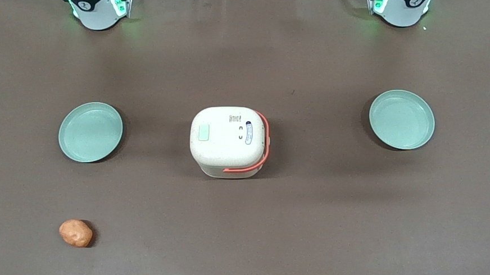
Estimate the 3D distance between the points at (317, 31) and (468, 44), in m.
0.505
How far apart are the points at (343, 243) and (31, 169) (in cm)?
94.4
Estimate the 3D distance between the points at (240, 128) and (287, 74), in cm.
37.0
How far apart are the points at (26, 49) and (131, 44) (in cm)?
35.9
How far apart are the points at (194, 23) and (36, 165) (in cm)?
68.0
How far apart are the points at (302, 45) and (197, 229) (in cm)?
69.3
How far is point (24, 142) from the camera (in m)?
1.149
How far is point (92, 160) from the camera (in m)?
1.124
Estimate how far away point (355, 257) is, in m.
1.013
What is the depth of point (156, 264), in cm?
101.4
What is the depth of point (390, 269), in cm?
99.8
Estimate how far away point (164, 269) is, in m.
1.010
